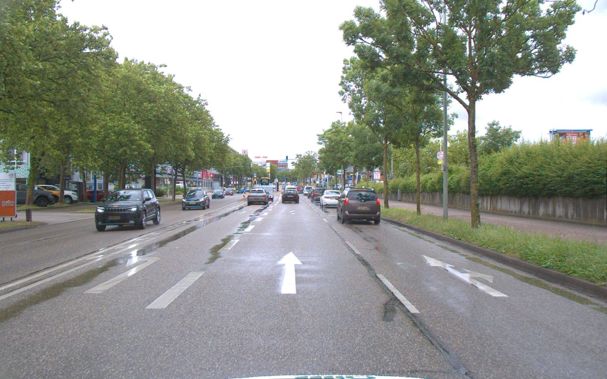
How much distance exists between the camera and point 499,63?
50.7 feet

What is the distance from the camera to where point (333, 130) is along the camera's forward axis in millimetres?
49345

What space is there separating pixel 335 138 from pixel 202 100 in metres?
15.9

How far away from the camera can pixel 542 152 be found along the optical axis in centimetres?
2345

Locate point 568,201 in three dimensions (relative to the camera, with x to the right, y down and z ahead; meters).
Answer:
(10.97, 0.60, 21.50)

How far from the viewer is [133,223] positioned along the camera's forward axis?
19756mm

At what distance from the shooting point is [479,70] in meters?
16.1

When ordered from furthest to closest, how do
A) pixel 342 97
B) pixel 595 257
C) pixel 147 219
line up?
pixel 342 97
pixel 147 219
pixel 595 257

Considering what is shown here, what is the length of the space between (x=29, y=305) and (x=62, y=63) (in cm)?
2057

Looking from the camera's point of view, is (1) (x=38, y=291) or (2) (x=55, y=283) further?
(2) (x=55, y=283)

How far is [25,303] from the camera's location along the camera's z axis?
700 cm

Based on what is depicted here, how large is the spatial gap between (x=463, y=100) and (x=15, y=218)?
21.0 metres

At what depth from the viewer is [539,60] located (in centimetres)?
1618

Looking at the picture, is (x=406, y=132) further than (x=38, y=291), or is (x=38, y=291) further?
(x=406, y=132)

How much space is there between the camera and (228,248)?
43.2 feet

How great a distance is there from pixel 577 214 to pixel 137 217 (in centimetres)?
1766

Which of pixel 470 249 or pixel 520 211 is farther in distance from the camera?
pixel 520 211

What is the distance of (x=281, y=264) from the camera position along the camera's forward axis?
34.2 ft

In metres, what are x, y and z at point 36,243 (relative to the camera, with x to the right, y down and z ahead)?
(-8.25, 1.67, 15.49)

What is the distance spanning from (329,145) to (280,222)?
26924 mm

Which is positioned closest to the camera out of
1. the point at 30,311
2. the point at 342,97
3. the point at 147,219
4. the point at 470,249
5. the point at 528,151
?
the point at 30,311

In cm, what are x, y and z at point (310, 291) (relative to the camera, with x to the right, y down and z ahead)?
(4, 154, 783)

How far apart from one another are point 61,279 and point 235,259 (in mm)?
3587
